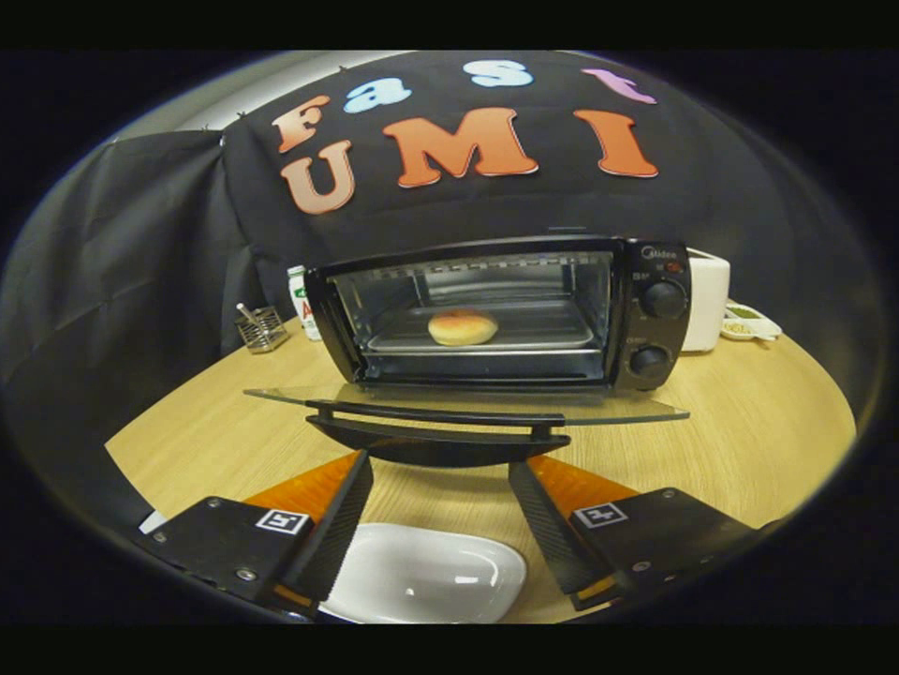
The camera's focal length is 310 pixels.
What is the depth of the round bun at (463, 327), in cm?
32.8
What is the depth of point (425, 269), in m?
0.277
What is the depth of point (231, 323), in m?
0.940
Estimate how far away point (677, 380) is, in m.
0.278
